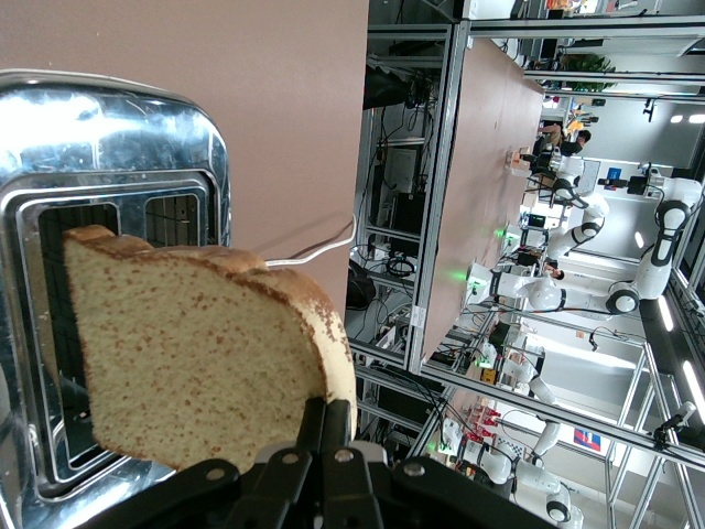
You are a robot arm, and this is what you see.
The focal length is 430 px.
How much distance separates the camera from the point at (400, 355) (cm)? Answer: 178.6 centimeters or so.
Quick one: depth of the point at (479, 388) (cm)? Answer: Close to 160.3 centimeters.
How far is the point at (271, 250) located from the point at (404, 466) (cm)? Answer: About 54.2 centimeters.
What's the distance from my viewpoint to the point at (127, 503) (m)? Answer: 0.098 meters.
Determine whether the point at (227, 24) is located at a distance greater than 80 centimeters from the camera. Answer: no
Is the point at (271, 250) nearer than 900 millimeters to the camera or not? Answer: yes
